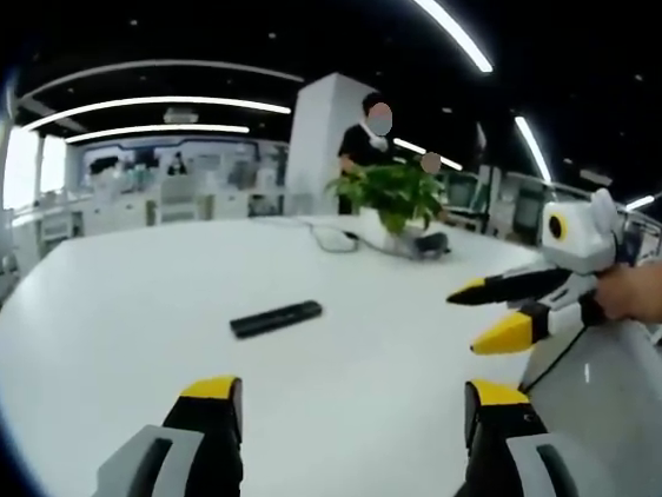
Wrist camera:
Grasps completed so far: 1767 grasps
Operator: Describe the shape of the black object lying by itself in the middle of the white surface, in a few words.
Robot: Long, thin and bar-shaped
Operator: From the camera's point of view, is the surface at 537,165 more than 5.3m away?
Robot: no
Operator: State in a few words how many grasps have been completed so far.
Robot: 1767 grasps
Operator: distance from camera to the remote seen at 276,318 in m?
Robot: 0.36
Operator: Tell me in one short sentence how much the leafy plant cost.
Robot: I can't tell the plant's price from a photo.
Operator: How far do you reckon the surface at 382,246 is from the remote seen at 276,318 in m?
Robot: 0.54
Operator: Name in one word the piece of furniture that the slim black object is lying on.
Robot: Table
